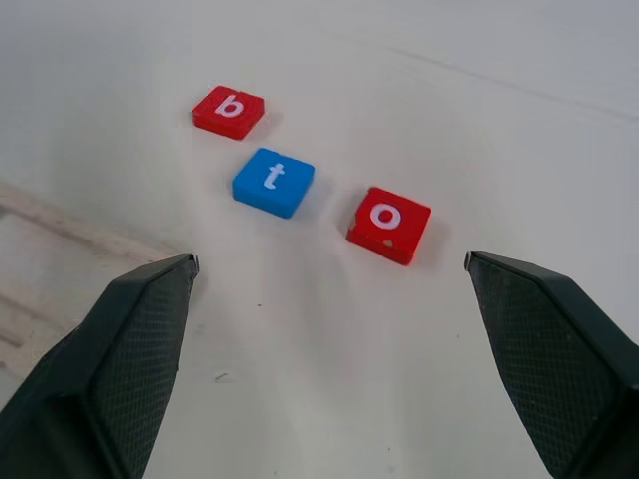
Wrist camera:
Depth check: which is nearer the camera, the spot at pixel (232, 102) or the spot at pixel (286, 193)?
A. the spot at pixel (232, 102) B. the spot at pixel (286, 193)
B.
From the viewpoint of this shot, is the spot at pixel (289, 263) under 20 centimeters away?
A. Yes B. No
A.
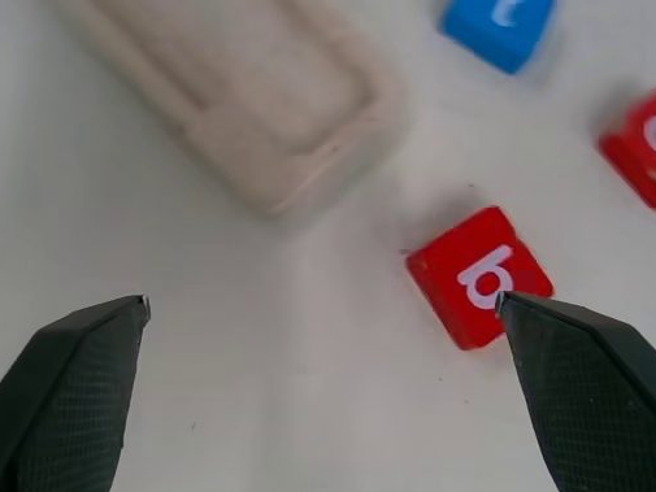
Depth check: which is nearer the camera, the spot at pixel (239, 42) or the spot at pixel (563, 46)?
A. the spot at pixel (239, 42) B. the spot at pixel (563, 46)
A.
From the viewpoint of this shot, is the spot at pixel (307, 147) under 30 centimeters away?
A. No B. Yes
B.
